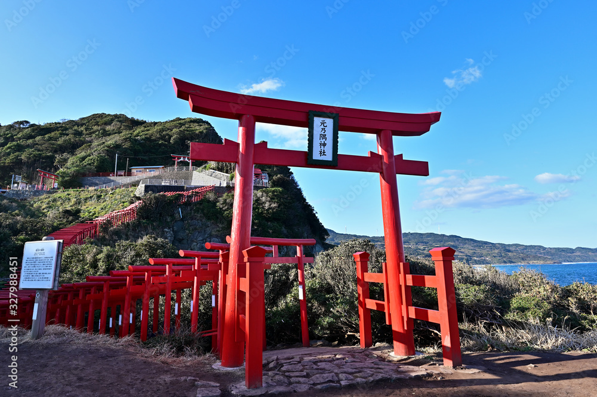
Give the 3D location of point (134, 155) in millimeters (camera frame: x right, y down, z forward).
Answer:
(-22817, -5963, 44750)

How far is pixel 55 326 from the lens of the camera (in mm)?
5996

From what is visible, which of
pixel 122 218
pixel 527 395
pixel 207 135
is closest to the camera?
pixel 527 395

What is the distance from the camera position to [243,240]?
5320 mm

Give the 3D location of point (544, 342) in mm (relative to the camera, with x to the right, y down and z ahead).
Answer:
(4468, 2628, 5867)

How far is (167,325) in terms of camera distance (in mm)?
7648

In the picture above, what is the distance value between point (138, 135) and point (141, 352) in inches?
2013

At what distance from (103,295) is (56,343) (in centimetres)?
238

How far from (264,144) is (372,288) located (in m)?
4.48

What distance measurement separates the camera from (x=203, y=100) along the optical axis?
5535mm

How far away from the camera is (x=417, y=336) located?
7332 millimetres

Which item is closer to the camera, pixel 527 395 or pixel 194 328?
pixel 527 395

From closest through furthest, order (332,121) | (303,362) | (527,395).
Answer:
(527,395) → (303,362) → (332,121)

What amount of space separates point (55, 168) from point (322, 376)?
48.3m

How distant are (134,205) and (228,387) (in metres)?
20.7

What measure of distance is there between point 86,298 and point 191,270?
93.9 inches

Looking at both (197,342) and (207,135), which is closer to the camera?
(197,342)

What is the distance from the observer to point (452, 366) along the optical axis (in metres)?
4.55

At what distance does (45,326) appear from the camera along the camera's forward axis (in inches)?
231

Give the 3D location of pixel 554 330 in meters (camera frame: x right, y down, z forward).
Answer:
(4.73, 2.43, 5.95)

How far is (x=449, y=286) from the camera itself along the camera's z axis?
189 inches

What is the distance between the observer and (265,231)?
24.7 metres
